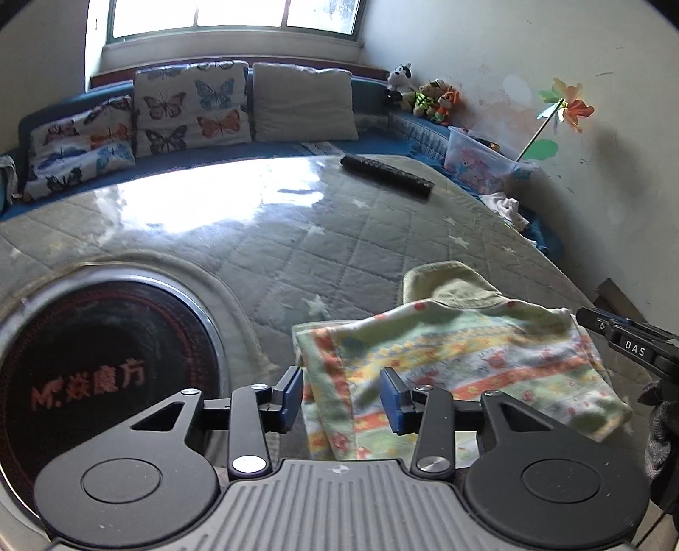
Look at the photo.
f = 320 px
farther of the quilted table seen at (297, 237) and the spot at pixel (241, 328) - the quilted table seen at (297, 237)
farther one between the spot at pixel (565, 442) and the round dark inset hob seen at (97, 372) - the round dark inset hob seen at (97, 372)
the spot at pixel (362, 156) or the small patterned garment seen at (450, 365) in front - the small patterned garment seen at (450, 365)
